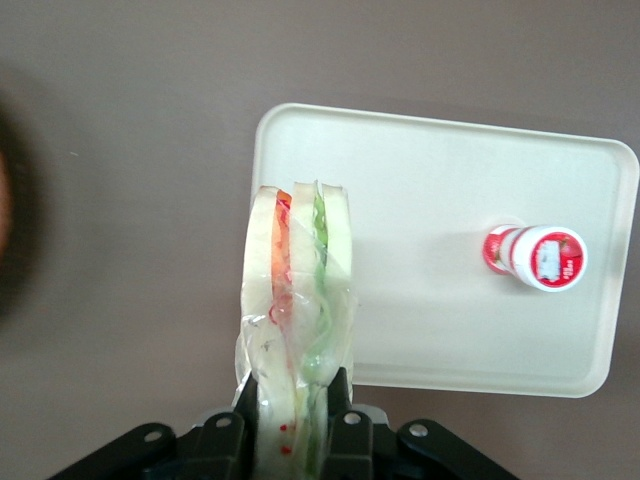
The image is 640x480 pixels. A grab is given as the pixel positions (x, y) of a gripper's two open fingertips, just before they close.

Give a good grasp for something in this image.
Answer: [[528, 296], [545, 213]]

